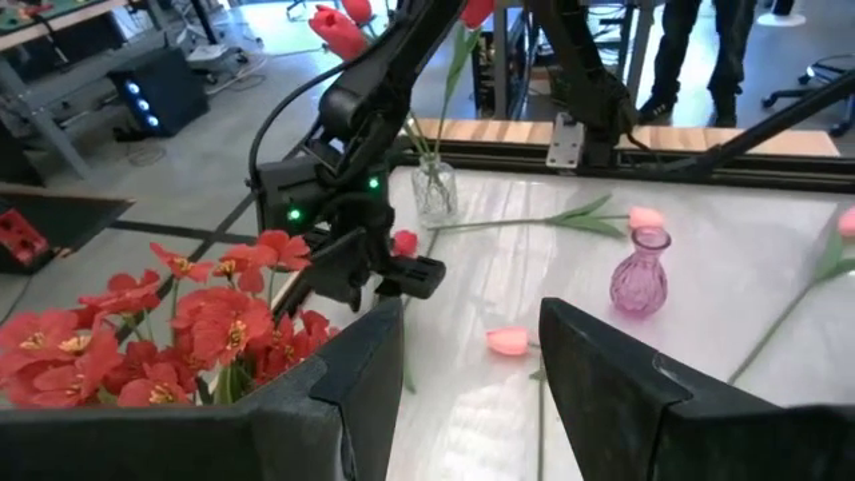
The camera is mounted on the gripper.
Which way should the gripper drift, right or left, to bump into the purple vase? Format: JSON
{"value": "right"}

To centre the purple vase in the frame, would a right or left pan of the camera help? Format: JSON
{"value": "right"}

